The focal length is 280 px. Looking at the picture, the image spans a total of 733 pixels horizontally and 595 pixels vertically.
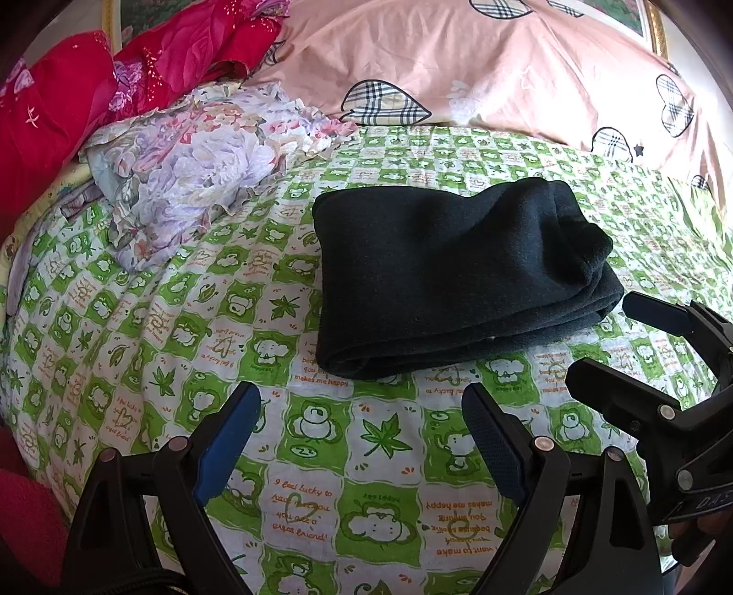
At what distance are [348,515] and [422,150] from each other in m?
0.486

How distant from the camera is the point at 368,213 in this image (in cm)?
19.4

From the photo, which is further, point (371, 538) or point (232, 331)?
point (232, 331)

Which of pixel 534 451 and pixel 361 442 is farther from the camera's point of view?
pixel 361 442

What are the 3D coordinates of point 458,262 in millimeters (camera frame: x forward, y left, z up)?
(163, -60, 27)

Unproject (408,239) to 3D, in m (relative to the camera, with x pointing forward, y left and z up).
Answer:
(0.182, -0.032, 0.045)

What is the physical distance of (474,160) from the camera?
381 mm

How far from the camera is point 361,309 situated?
14.3 centimetres

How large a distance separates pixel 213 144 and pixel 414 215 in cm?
32.1

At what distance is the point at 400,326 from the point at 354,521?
0.330ft

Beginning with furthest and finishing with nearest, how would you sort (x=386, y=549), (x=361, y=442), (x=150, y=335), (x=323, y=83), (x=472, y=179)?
(x=323, y=83), (x=472, y=179), (x=150, y=335), (x=361, y=442), (x=386, y=549)

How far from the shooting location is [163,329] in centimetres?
20.0

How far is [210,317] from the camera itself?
0.213 metres

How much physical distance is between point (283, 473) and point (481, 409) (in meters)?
0.105

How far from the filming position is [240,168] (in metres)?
0.343

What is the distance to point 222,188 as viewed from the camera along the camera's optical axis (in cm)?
32.8

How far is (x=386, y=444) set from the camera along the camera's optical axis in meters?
0.138
